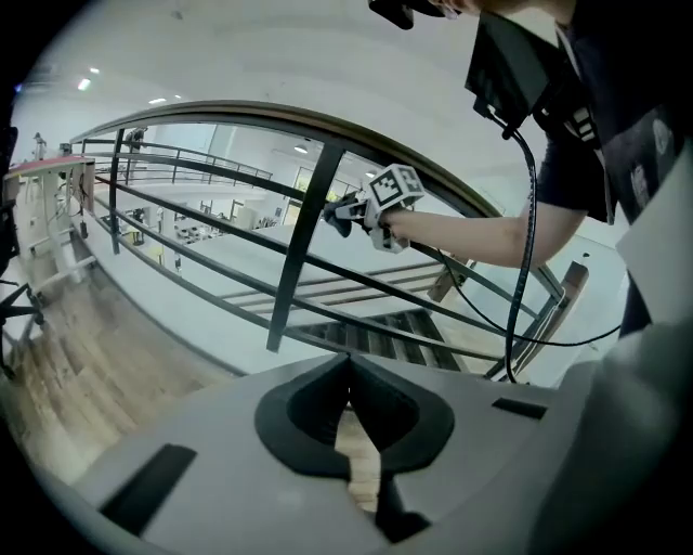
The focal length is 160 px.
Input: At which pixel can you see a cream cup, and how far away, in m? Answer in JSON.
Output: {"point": null, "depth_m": null}
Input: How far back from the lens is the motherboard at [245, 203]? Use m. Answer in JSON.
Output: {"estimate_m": null}
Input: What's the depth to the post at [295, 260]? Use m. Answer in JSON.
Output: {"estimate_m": 0.46}
